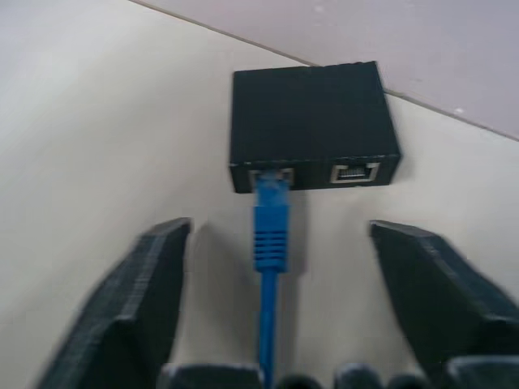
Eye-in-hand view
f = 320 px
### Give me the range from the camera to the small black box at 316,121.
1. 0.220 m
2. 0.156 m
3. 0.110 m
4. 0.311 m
3

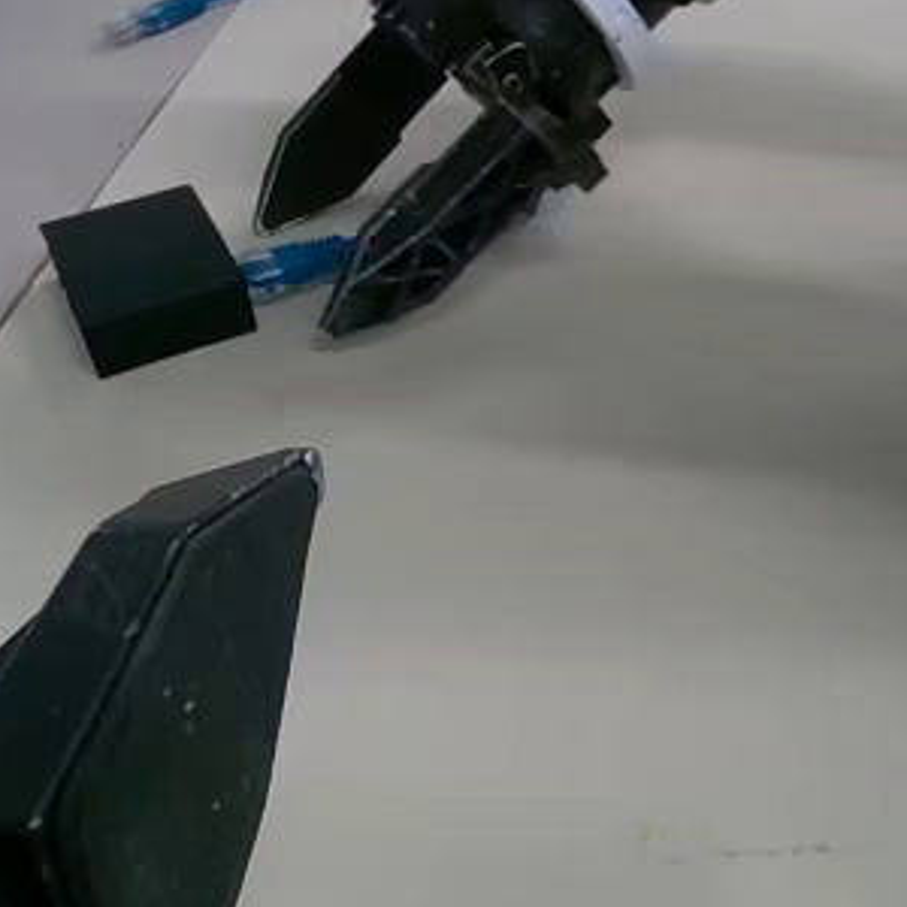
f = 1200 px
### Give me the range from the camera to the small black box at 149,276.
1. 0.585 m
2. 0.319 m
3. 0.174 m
2

